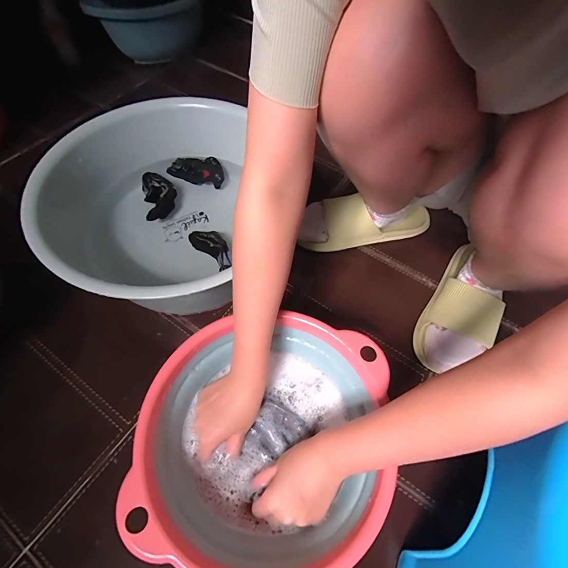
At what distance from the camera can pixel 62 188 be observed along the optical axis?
47.9cm

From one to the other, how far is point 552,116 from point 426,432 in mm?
237

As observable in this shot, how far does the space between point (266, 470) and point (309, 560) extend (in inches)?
3.73

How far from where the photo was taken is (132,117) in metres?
0.540

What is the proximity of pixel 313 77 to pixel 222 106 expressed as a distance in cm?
38.8

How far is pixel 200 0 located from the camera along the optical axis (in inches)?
32.78

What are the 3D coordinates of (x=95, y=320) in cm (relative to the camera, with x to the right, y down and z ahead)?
(-37.1, 7.1, 62.6)

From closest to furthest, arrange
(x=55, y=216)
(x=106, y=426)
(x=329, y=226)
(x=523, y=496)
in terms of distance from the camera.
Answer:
(x=523, y=496), (x=55, y=216), (x=329, y=226), (x=106, y=426)

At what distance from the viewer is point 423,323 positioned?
49.5 cm

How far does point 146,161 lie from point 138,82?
1.357ft

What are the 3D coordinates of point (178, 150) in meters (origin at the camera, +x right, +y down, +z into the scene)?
(-0.202, -0.256, 0.610)

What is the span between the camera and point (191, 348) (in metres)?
0.380

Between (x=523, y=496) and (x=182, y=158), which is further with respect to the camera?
(x=182, y=158)

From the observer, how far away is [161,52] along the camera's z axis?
0.842 meters

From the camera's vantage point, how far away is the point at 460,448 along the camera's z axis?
0.256m

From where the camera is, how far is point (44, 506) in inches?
23.31

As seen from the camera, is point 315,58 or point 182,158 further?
point 182,158

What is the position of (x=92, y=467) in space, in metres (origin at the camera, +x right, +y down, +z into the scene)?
(-0.241, 0.231, 0.401)

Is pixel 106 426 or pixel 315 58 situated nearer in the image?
pixel 315 58

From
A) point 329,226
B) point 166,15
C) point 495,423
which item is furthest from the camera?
point 166,15

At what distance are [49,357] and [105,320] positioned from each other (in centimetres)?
23.4

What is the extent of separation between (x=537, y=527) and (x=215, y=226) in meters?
0.539

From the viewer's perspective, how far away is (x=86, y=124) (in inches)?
19.87
